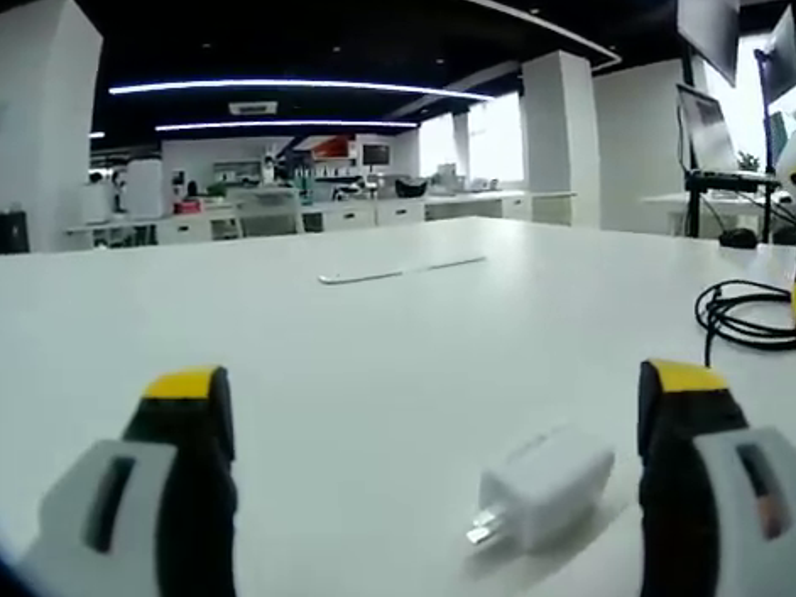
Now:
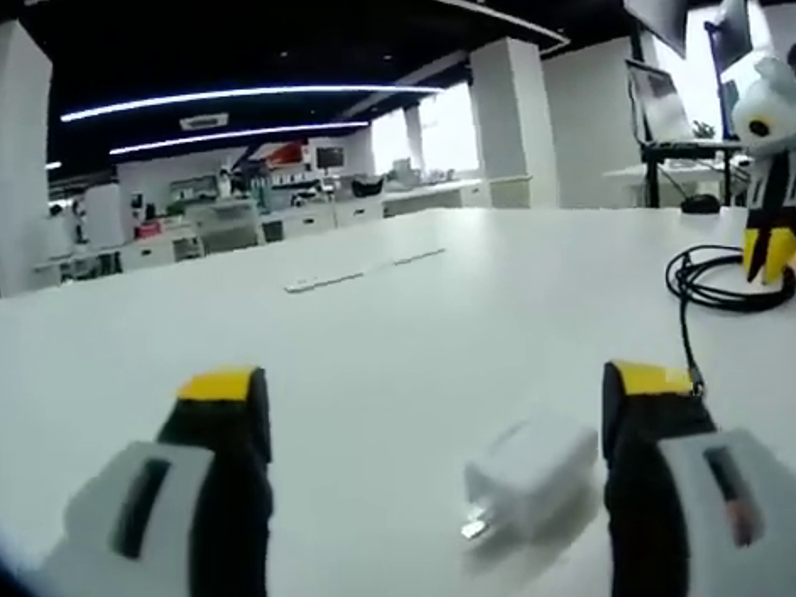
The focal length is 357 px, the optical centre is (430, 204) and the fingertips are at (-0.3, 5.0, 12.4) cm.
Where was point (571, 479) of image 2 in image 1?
[580, 497]
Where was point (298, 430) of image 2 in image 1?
[306, 425]
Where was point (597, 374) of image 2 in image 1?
[632, 376]
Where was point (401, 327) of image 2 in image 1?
[432, 330]
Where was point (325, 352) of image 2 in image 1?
[352, 348]
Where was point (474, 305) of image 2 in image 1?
[507, 317]
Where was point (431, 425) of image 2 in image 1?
[450, 430]
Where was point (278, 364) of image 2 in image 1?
[295, 355]
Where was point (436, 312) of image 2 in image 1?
[469, 319]
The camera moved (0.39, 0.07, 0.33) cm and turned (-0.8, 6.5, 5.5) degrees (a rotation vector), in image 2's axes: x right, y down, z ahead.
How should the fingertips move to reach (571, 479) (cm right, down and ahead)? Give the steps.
Same point in image 1: (580, 497)
Lens distortion: too large to triangulate
Depth by eye ≈ 9.8 cm
Right of the camera ≈ 5.4 cm
Down from the camera ≈ 10.5 cm
Offset = (right, down, depth) − fingertips = (5.4, 10.5, 9.8) − (-0.3, 5.0, 12.4) = (5.7, 5.5, -2.6) cm
Would closing now pinch that exact spot? no
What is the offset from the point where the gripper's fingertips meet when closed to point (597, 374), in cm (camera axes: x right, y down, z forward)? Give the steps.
Same point in image 1: (632, 376)
Lens distortion: too large to triangulate
Depth by eye ≈ 19.9 cm
Right of the camera ≈ 11.1 cm
Down from the camera ≈ 11.3 cm
Offset = (right, down, depth) − fingertips = (11.1, 11.3, 19.9) − (-0.3, 5.0, 12.4) = (11.4, 6.3, 7.5) cm
Would closing now pinch that exact spot? no
